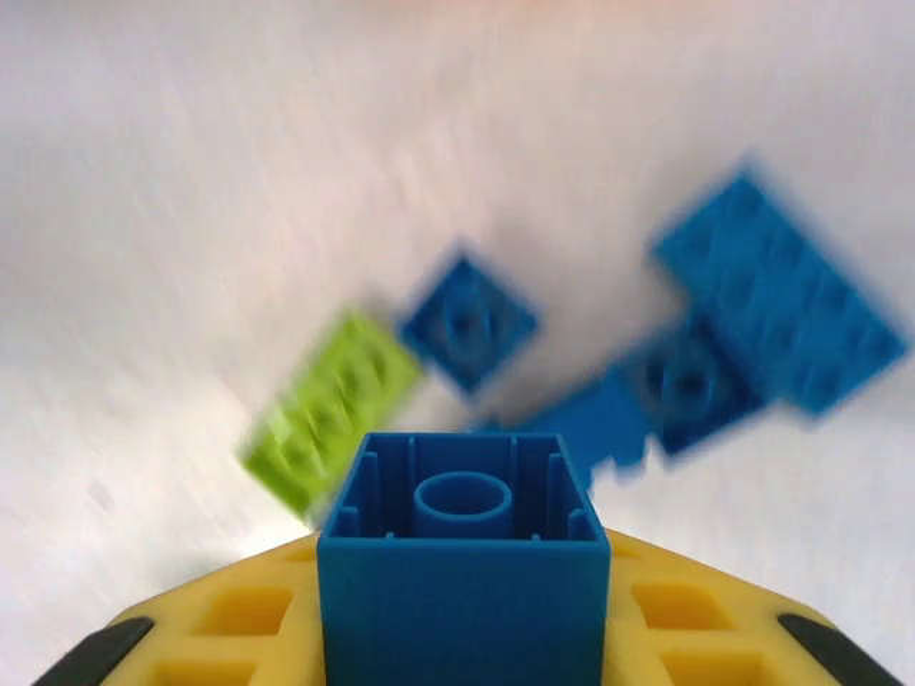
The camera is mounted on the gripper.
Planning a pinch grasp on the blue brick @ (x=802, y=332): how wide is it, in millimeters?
33 millimeters

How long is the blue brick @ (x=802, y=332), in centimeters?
6.1 centimeters

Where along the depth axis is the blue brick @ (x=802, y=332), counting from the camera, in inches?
5.6 inches

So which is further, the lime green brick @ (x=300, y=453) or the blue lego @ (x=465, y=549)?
The lime green brick

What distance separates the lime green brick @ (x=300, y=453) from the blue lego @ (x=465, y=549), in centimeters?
13.3 centimeters

